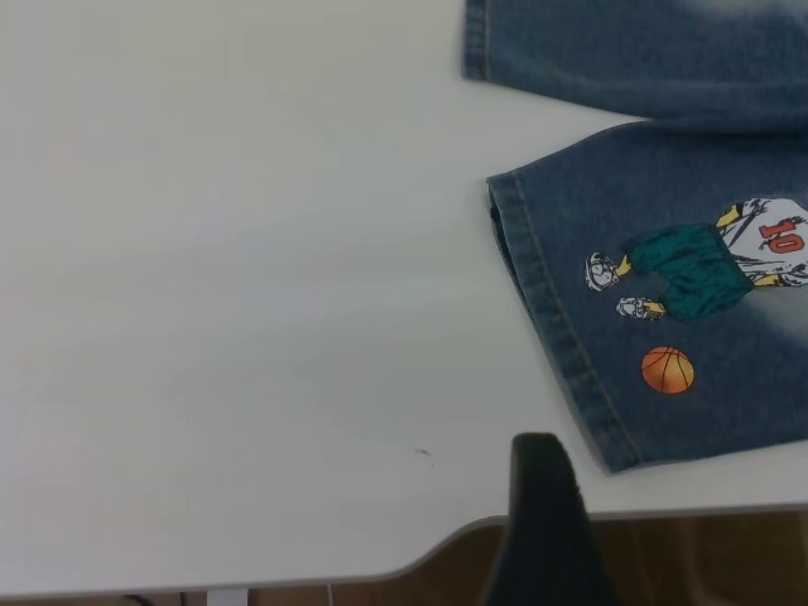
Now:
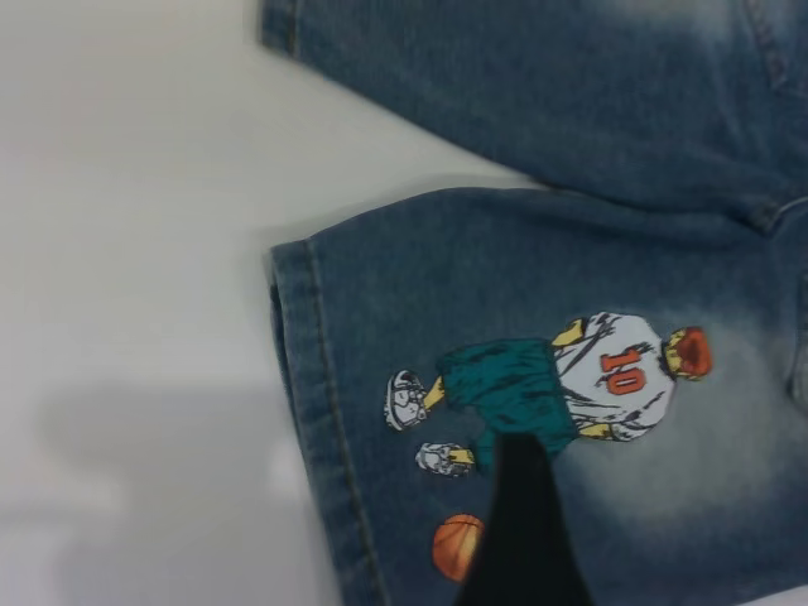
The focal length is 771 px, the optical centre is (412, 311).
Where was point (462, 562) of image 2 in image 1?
[669, 380]
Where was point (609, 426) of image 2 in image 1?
[778, 276]
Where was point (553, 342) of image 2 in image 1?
[716, 225]
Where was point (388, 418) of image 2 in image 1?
[589, 284]
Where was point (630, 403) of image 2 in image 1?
[794, 258]
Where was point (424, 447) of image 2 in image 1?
[622, 300]
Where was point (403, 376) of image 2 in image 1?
[596, 256]
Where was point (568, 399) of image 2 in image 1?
[739, 262]
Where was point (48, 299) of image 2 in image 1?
[347, 242]
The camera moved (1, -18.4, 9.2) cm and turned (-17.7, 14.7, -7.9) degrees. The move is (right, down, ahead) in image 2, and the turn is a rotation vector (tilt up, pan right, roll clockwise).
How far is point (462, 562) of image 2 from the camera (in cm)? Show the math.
Match in image 1: (669, 380)
Lens distortion: small
Without the rotation = (669, 380) rotated by (17.7, -14.7, 7.9) degrees = (469, 161)
Shift in y = 161 - 562 = -401 px
Pixels from centre = 161 - 311 = -150 px
Depth = (focal length · move down - pixels from centre · move ahead) / shift = (771 · (-18.4) - (-150) · 9.2) / (-401) = (-14186.4 - (-1380)) / (-401) = -12806.4 / (-401) = 31.9 cm
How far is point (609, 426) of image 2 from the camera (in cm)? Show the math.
Match in image 1: (778, 276)
Lens distortion: small
Without the rotation = (778, 276) rotated by (17.7, -14.7, 7.9) degrees = (587, 77)
Shift in y = 77 - 426 = -349 px
Pixels from centre = 77 - 311 = -234 px
Depth = (focal length · move down - pixels from centre · move ahead) / shift = (771 · (-18.4) - (-234) · 9.2) / (-349) = (-14186.4 - (-2152.8)) / (-349) = -12033.6 / (-349) = 34.5 cm
